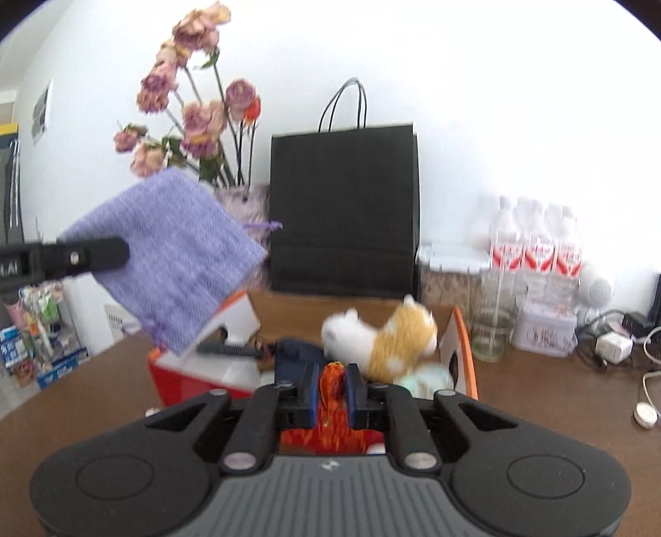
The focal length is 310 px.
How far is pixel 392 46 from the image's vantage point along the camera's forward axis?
43.1 centimetres

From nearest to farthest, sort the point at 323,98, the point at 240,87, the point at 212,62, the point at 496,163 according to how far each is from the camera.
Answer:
the point at 212,62, the point at 240,87, the point at 496,163, the point at 323,98

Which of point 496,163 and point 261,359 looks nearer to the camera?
point 261,359

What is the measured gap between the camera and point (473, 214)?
19.71 inches

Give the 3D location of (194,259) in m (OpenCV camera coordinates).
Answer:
(-0.085, -0.024, 0.177)

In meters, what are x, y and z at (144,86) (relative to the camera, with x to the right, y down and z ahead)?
(-0.310, -0.350, 0.344)

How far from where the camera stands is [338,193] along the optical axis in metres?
0.471

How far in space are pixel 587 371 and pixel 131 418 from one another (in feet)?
2.046

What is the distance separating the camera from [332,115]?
1.660 feet

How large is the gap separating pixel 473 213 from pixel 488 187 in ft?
0.184

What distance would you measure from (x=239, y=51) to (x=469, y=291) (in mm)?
719

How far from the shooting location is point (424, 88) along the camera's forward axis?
0.446m

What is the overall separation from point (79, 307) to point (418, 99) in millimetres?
1741

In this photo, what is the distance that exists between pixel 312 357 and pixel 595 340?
48.3 cm

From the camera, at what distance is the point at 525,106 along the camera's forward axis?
38.8 centimetres

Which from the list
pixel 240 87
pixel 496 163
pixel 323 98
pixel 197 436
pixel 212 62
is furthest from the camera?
pixel 323 98

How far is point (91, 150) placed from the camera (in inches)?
32.25

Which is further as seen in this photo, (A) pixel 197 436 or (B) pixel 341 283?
(B) pixel 341 283

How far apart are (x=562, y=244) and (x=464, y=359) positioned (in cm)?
33.2

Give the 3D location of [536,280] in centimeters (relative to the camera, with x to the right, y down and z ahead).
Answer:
(35.2, -3.2, 44.5)

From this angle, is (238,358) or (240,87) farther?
(240,87)

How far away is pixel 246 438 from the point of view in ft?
0.209

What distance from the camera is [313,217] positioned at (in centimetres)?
49.9
